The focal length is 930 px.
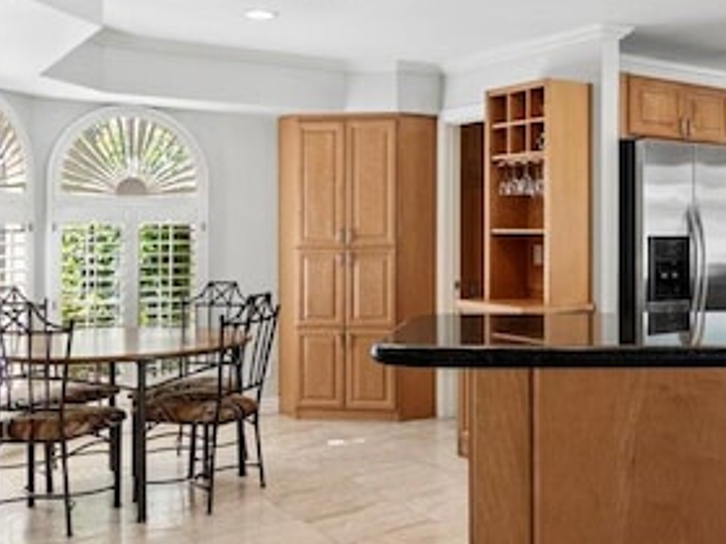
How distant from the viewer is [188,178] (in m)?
6.92

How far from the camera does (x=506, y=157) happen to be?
214 inches

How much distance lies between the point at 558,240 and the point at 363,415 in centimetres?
223

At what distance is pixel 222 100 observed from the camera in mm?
6417

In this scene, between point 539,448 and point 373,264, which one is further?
point 373,264

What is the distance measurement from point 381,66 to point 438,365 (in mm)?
4282

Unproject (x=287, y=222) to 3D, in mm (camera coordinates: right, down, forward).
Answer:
(-518, -367, 6986)

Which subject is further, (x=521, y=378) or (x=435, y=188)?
(x=435, y=188)

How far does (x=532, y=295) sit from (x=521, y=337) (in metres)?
3.13

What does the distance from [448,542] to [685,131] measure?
2.91 m

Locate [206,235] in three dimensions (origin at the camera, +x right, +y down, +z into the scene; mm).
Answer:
(-1065, -269, 6929)

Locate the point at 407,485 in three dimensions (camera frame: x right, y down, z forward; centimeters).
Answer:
(24, 109, 486)

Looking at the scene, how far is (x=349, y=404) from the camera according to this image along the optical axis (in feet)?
21.9

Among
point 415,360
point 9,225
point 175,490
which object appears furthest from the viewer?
point 9,225

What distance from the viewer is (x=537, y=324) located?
310cm

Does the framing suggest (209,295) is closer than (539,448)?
No

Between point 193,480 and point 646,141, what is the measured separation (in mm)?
3000

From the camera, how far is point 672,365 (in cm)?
251

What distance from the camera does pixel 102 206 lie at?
670cm

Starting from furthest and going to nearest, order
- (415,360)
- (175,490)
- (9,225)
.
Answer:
(9,225)
(175,490)
(415,360)

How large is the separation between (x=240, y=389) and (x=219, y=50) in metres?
2.43

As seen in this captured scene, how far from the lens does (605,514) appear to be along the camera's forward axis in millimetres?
2577

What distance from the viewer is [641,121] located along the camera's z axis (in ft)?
16.9
